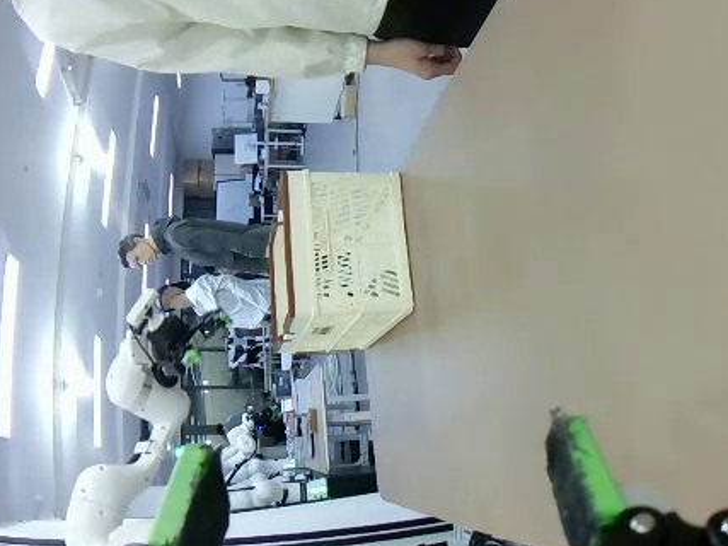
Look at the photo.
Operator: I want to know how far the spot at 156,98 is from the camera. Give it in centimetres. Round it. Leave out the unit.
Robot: 532
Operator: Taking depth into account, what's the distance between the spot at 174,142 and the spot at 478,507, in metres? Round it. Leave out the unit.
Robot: 5.08
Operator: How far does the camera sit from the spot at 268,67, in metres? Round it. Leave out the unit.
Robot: 0.91
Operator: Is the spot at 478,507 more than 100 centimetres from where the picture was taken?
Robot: no
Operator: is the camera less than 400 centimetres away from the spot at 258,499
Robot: yes
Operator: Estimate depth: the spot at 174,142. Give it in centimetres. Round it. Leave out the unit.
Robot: 525
